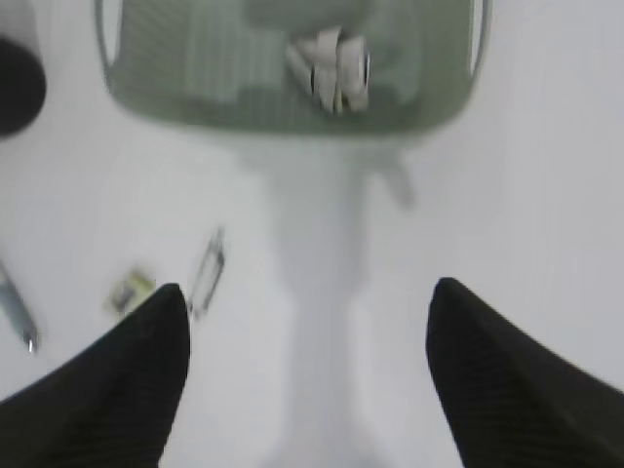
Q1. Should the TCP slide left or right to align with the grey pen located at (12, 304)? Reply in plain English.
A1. Relative to my fingers, the grey pen located at (12, 304) is on my left.

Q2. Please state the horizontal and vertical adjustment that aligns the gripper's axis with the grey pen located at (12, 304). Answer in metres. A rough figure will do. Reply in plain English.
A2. The sideways and vertical offset from the gripper's axis to the grey pen located at (12, 304) is 0.21 m left and 0.13 m down.

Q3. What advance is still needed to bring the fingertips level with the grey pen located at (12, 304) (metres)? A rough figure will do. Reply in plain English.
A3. Along the gripper's pointing direction, the grey pen located at (12, 304) lies ahead of the fingertips by 0.19 m.

